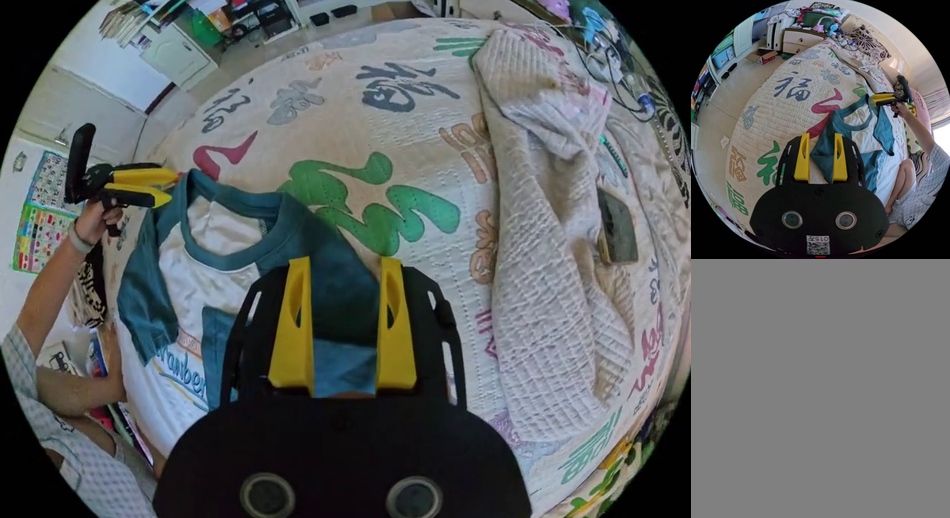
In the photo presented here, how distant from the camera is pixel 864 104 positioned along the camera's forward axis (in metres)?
0.275

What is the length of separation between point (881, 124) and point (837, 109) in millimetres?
261

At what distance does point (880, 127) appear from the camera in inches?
12.00

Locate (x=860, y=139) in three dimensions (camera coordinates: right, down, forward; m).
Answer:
(0.129, 0.025, 0.230)

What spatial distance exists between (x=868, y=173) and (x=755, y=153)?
1.121 feet

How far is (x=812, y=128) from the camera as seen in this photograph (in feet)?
0.649

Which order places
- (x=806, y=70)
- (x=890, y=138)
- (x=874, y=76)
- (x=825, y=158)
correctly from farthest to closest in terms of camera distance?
(x=874, y=76)
(x=890, y=138)
(x=806, y=70)
(x=825, y=158)

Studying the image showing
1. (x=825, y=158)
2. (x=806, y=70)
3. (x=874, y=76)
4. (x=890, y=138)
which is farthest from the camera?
(x=874, y=76)

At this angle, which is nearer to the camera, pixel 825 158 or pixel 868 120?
pixel 825 158

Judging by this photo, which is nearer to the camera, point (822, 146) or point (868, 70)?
point (822, 146)

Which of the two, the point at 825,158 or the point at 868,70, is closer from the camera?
the point at 825,158

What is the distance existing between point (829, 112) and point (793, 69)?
0.738ft

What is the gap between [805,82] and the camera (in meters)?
0.223

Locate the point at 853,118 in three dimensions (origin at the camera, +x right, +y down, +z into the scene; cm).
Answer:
(10.9, -4.7, 24.6)

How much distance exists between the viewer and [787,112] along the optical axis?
0.603 feet

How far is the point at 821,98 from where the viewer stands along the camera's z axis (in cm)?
22.8

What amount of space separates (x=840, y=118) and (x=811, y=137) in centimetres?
10.1

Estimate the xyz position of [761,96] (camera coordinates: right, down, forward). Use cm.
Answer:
(-18.2, -10.9, 17.1)

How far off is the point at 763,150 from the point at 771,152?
22mm

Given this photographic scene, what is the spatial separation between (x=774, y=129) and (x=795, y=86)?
5.80 inches

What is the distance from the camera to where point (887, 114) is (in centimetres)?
40.5

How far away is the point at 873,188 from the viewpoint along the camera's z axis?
21.9cm

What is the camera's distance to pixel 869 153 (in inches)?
9.27
